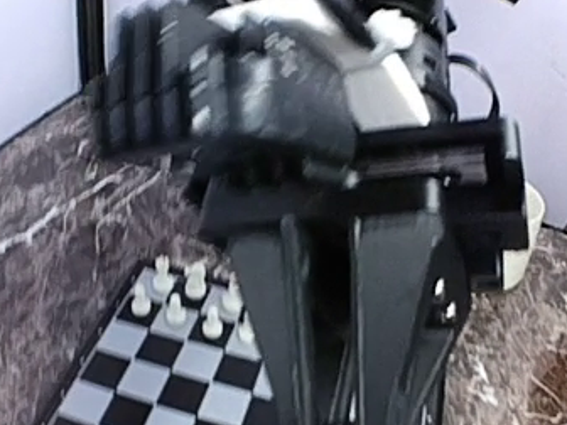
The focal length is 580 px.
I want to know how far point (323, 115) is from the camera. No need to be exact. roughly 4 in
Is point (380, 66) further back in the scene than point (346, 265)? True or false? false
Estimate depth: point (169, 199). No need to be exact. roughly 24 in
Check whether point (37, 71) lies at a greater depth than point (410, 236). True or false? true
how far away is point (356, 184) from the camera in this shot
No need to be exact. roughly 6 in
